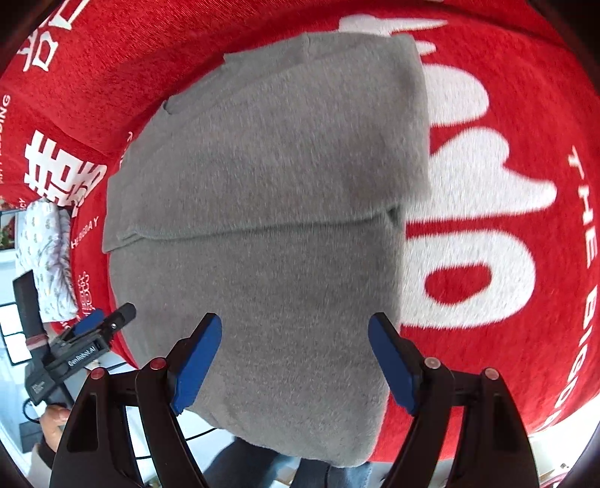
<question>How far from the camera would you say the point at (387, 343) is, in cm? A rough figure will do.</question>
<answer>9</answer>
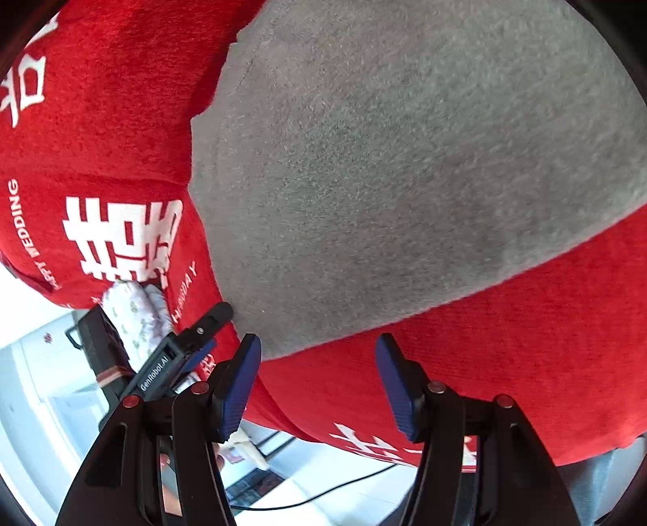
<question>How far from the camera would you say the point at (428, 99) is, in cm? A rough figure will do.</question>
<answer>7</answer>
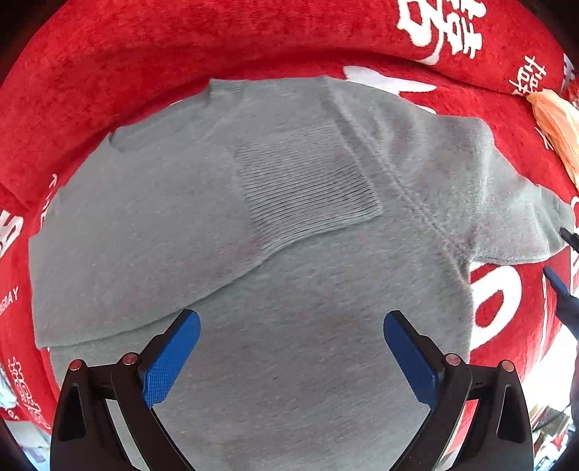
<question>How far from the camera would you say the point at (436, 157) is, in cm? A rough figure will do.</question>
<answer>19</answer>
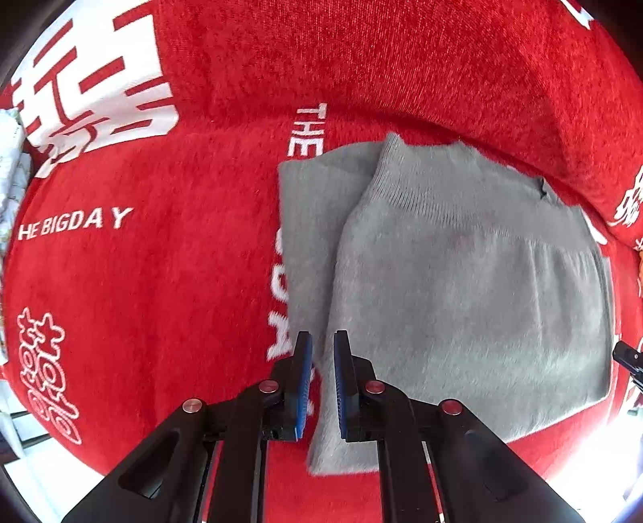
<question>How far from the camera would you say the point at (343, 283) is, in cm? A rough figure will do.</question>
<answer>16</answer>
